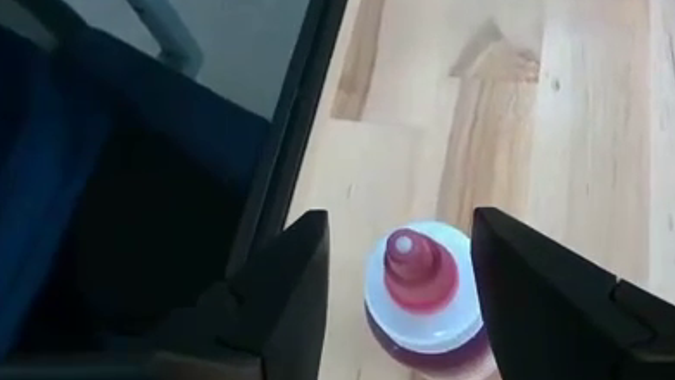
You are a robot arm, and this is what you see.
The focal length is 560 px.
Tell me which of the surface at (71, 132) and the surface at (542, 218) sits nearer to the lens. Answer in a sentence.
The surface at (542, 218) is nearer.

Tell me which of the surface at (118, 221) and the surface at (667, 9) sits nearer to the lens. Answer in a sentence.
The surface at (667, 9) is nearer.

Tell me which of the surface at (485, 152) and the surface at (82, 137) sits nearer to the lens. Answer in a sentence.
The surface at (485, 152) is nearer.

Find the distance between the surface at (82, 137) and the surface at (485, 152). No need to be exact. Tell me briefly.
44 cm

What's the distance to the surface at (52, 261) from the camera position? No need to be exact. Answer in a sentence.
The camera is 51 cm from the surface at (52, 261).

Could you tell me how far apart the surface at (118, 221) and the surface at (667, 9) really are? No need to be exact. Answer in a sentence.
They're about 47 cm apart.

